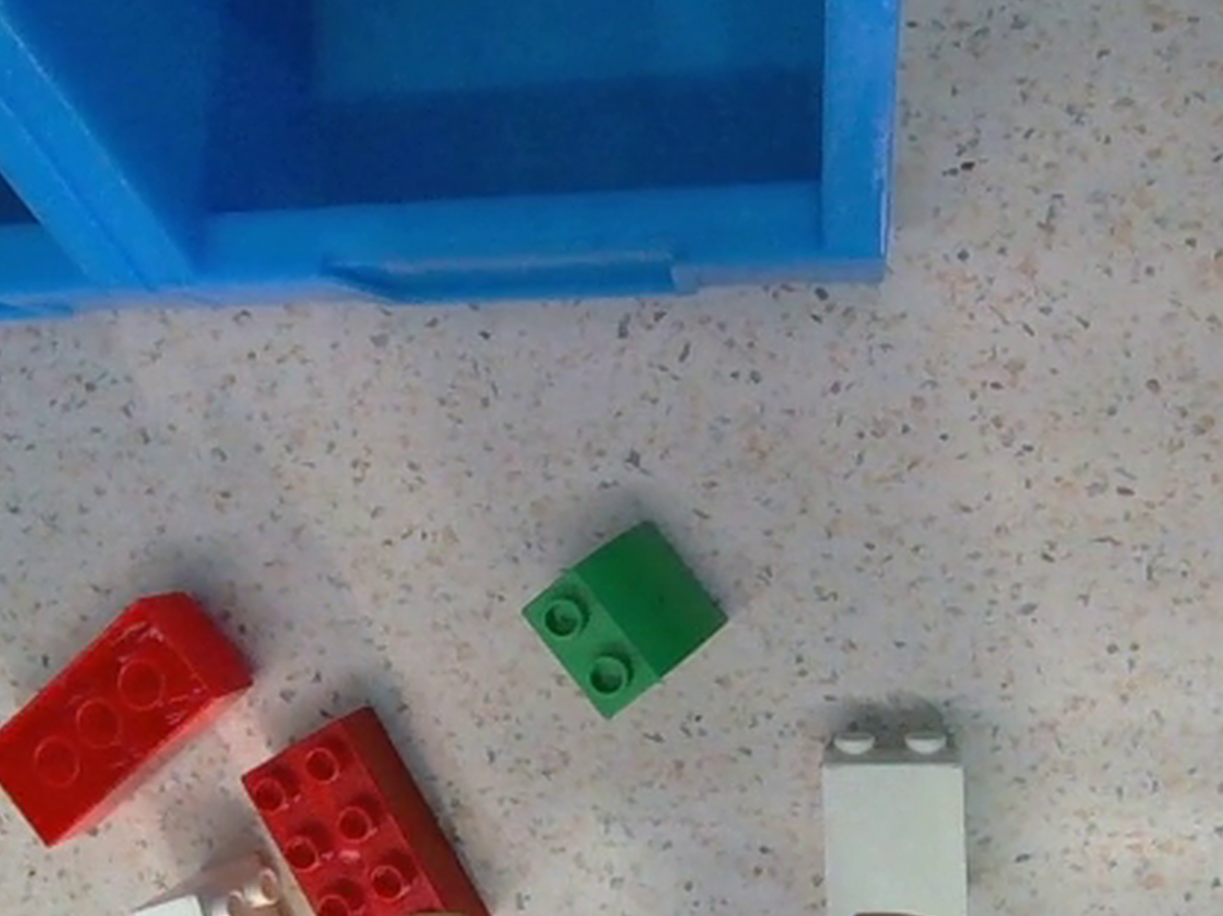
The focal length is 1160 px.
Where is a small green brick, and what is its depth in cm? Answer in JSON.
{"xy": [626, 614], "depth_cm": 25.6}
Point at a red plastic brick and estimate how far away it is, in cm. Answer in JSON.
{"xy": [160, 673], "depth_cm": 28.3}
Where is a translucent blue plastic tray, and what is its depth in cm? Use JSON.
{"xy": [246, 75], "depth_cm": 24.8}
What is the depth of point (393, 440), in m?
0.292
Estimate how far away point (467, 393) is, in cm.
28.8
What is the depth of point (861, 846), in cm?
26.2
